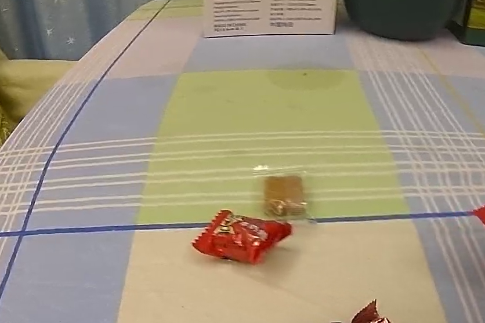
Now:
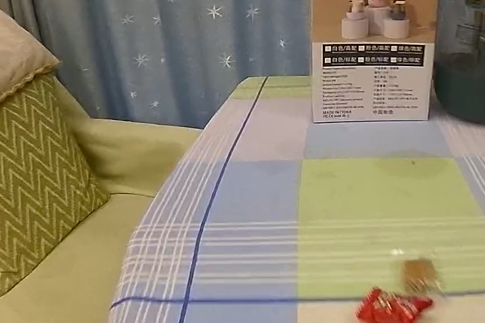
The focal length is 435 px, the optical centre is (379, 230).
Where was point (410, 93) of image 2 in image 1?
[313, 3]
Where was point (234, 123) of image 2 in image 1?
[120, 43]
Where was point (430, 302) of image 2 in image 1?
[287, 227]
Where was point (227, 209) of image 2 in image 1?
[86, 128]
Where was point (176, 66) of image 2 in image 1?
[92, 0]
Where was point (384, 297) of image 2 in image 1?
[230, 220]
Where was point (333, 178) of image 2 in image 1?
[209, 91]
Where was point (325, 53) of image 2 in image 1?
out of view
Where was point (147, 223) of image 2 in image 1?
[5, 150]
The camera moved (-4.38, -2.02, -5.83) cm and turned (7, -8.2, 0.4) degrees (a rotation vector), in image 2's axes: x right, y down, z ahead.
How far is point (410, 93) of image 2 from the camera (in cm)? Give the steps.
In image 1: (313, 3)
Lens distortion: too large to triangulate
Depth by eye ≈ 46.7 cm
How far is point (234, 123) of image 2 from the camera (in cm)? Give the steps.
In image 1: (120, 43)
Lens distortion: too large to triangulate
Depth by eye ≈ 47.2 cm
